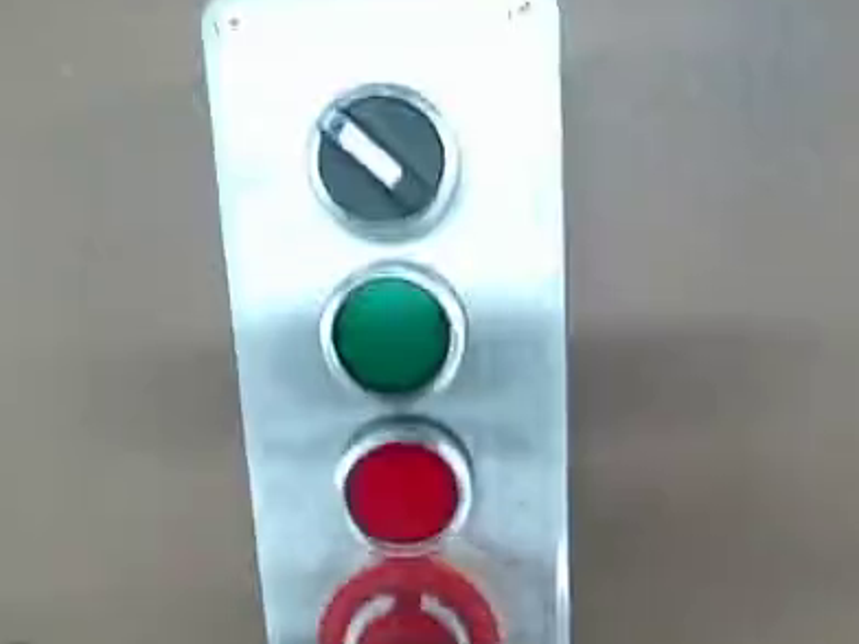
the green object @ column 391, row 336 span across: 24 mm
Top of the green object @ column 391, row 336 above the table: 79 mm
